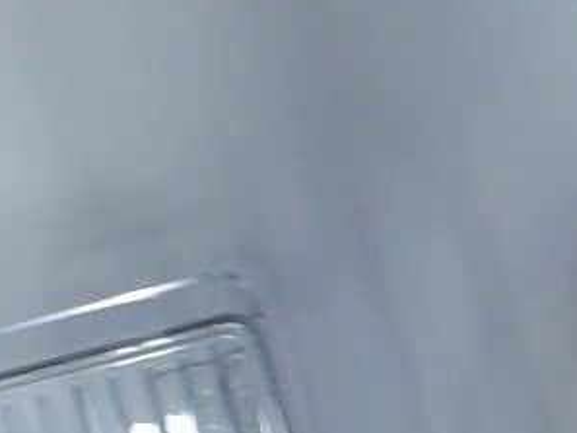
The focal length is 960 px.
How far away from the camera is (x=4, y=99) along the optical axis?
29.3 cm

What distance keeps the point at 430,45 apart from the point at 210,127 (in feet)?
0.234

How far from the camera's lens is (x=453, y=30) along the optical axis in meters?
0.298

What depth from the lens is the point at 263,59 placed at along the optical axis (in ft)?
0.973

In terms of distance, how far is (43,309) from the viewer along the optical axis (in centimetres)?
29.0

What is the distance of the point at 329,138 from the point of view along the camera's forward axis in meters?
0.295

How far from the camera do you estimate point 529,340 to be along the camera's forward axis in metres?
0.294

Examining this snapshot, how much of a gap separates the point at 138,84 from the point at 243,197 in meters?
0.048

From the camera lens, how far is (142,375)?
0.289 metres

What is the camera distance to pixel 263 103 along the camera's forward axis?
29.6cm

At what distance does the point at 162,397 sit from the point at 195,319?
26 mm

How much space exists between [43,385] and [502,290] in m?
0.142

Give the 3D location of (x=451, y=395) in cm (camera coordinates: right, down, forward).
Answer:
(4.9, 5.4, 29.2)

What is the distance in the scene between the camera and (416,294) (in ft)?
0.963

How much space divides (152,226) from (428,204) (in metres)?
0.084

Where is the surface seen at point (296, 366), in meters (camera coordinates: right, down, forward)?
(0.002, 0.046, 0.291)

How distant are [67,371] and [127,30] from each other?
0.351ft

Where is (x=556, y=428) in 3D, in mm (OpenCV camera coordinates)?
(80, 64, 292)
